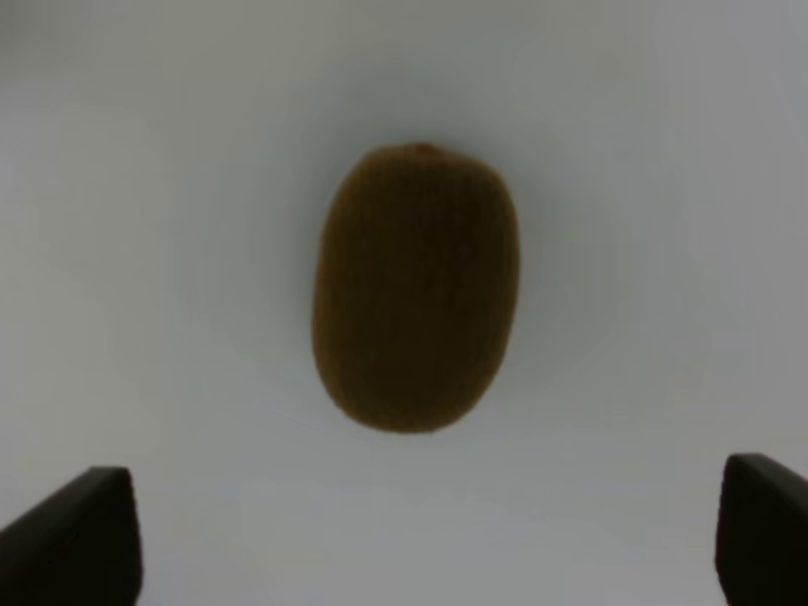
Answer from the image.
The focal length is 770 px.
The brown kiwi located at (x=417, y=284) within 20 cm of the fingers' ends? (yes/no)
Yes
